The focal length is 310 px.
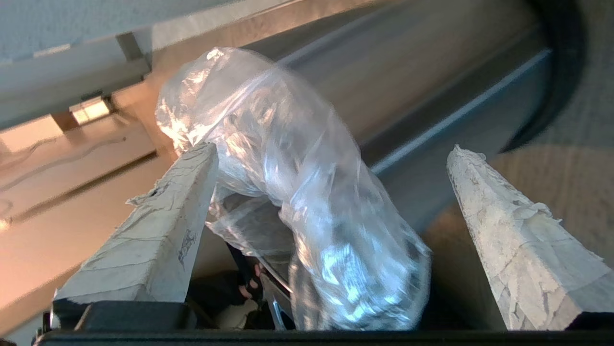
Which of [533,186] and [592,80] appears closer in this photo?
[592,80]

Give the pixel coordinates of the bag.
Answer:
(307, 192)

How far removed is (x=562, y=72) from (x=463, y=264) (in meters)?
0.33

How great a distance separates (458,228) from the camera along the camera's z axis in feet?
1.61

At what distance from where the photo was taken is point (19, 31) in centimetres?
28.9

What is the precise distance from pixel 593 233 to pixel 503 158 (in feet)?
0.40

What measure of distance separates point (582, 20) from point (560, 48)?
0.03m

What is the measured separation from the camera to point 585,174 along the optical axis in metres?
0.33

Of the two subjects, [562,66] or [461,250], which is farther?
[461,250]

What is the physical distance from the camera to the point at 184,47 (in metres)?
1.10

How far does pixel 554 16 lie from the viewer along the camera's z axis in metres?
0.29

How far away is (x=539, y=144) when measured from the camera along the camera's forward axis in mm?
350

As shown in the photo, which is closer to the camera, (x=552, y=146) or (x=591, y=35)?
(x=591, y=35)

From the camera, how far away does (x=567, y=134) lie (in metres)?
0.33

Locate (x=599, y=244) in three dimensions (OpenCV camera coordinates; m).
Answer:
(0.328, 0.078, 0.345)

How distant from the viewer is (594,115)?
0.987 ft

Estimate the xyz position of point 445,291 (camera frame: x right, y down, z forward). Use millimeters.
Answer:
(259, 219, 579)

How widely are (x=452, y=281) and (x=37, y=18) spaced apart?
67.4 cm
